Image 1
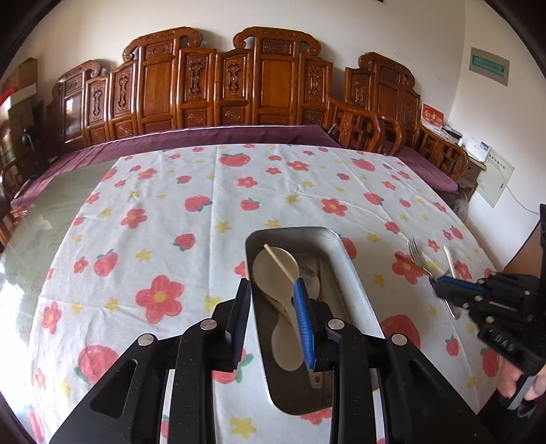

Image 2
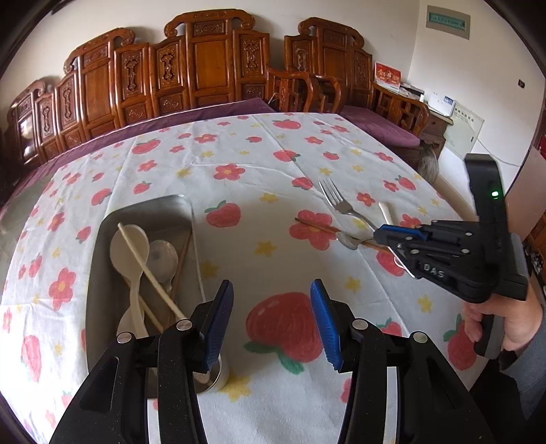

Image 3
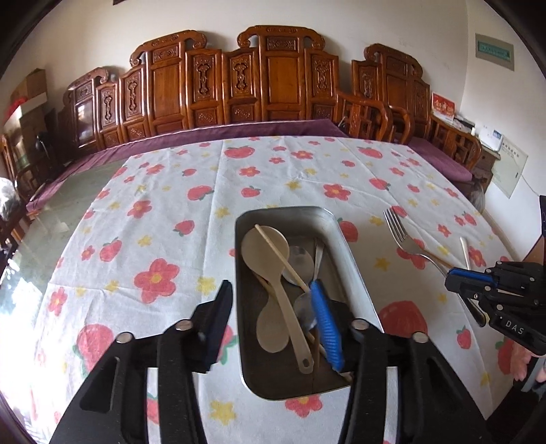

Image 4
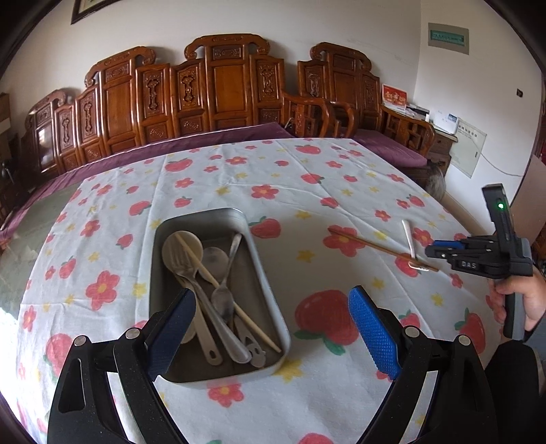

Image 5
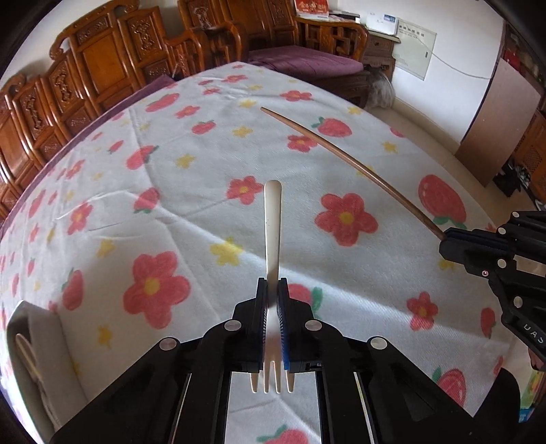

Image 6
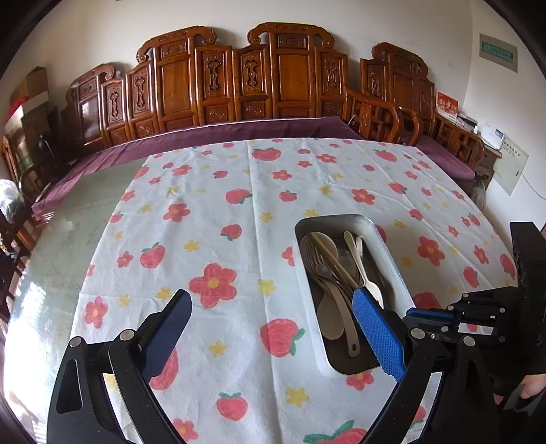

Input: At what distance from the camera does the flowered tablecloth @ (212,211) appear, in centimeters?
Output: About 38.2cm
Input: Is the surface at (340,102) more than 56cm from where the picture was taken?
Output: Yep
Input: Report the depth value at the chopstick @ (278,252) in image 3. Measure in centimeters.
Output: About 23.5cm
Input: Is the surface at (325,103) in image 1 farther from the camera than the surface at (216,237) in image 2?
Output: Yep
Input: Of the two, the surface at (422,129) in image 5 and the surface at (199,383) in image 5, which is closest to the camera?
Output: The surface at (199,383) in image 5
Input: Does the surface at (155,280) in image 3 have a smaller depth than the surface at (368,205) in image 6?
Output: Yep
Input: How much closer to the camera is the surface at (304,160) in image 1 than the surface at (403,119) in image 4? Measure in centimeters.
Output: 55.4cm
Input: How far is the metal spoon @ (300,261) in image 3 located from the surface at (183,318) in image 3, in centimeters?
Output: About 15.4cm
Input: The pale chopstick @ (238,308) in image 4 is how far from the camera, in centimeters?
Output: About 21.4cm
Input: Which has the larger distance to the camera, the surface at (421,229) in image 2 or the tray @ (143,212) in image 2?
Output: The tray @ (143,212) in image 2
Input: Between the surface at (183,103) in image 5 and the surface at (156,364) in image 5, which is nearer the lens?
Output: The surface at (156,364) in image 5
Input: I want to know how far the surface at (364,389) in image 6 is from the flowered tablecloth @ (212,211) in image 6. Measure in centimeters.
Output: About 37.5cm
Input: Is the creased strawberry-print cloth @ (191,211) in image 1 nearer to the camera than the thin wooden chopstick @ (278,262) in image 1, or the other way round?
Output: The thin wooden chopstick
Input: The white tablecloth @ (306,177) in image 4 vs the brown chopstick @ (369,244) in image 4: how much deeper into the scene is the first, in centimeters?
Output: About 15.2cm
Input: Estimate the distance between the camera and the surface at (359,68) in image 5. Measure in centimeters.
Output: About 68.8cm
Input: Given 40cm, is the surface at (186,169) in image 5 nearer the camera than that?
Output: Yep
